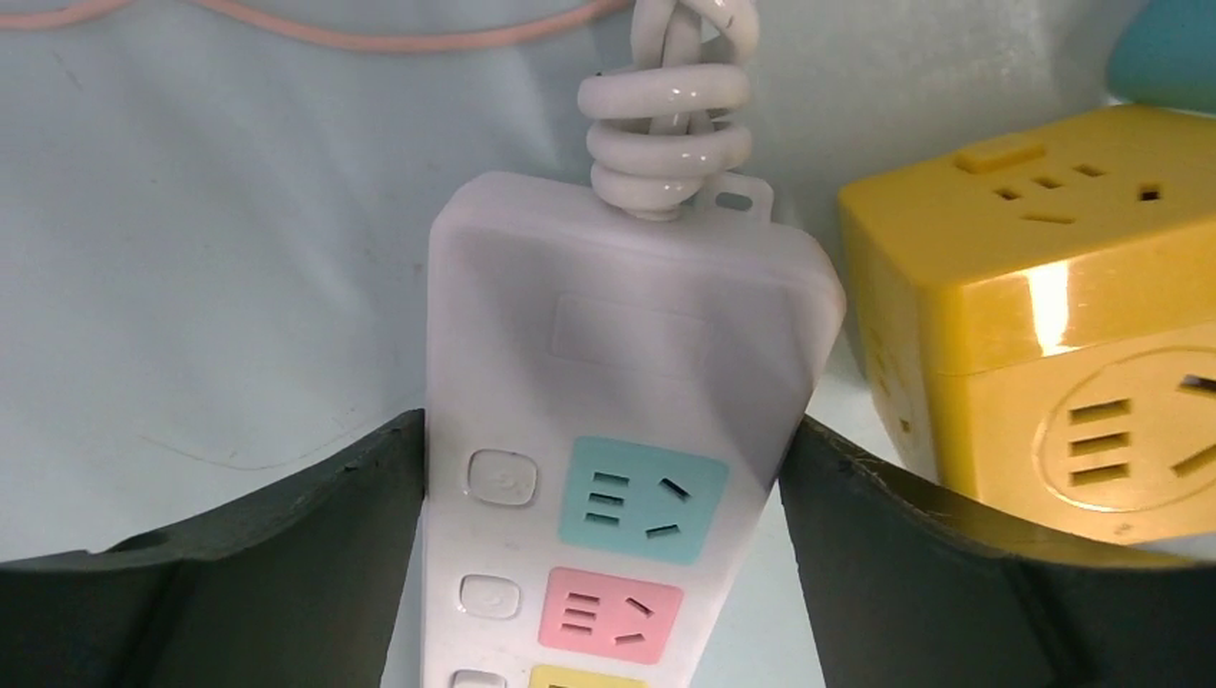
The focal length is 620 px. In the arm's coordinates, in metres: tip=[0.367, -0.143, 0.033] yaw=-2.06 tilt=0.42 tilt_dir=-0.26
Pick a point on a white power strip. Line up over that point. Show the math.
White power strip: at (631, 336)
Where the gripper would land: (605, 423)
Error right in the image ≈ 0.008 m
Error up in the image ≈ 0.036 m
Image right, in the arm's axes = (cos(yaw), sin(yaw)) = (cos(-2.06), sin(-2.06)) = (-0.470, -0.883)
Image up, in the arm's axes = (-sin(yaw), cos(yaw)) = (0.883, -0.470)
Move = error right * image right + error up * image up = 0.008 * (-0.470, -0.883) + 0.036 * (0.883, -0.470) = (0.028, -0.024) m
New position = tip + move = (0.367, -0.143) + (0.028, -0.024) = (0.395, -0.167) m
Length of the move = sqrt(0.028^2 + (-0.024)^2) = 0.037 m
Lined up to begin with (within 0.02 m)? 0.037 >= 0.02, so no
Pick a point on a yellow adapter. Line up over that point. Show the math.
Yellow adapter: at (1031, 242)
Where the gripper would land: (605, 423)
Error right in the image ≈ 0.067 m
Error up in the image ≈ 0.057 m
Image right, in the arm's axes = (cos(yaw), sin(yaw)) = (cos(-2.06), sin(-2.06)) = (-0.470, -0.883)
Image up, in the arm's axes = (-sin(yaw), cos(yaw)) = (0.883, -0.470)
Move = error right * image right + error up * image up = 0.067 * (-0.470, -0.883) + 0.057 * (0.883, -0.470) = (0.019, -0.086) m
New position = tip + move = (0.367, -0.143) + (0.019, -0.086) = (0.386, -0.229) m
Length of the move = sqrt(0.019^2 + (-0.086)^2) = 0.088 m
Lined up to begin with (within 0.02 m)? 0.088 >= 0.02, so no
